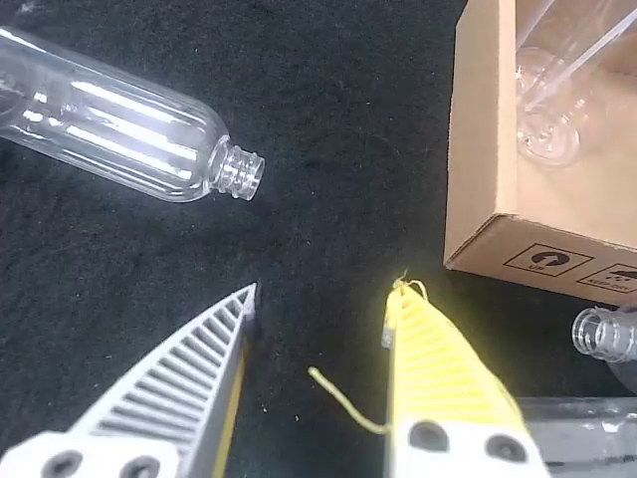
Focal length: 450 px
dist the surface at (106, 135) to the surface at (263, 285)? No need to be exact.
3 inches
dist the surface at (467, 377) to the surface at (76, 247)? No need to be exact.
6 inches
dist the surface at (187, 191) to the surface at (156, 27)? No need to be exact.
5 inches
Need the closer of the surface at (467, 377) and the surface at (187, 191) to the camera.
the surface at (467, 377)
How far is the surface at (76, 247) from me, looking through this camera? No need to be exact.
7 inches
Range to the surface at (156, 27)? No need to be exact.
10 inches
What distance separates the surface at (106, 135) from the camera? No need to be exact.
7 inches
